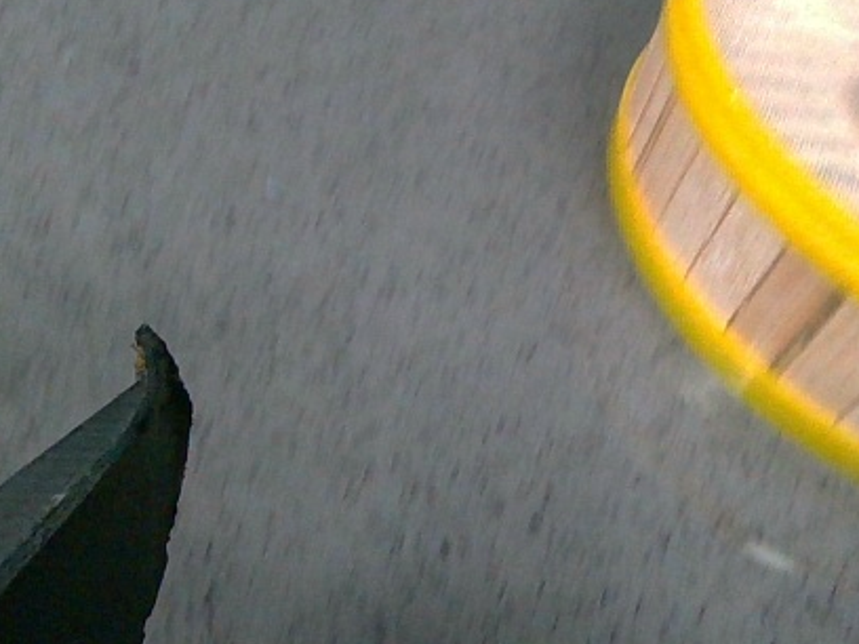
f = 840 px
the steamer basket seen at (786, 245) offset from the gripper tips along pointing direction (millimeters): 86
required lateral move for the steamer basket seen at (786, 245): right
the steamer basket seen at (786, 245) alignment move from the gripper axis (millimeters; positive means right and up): (67, -32)
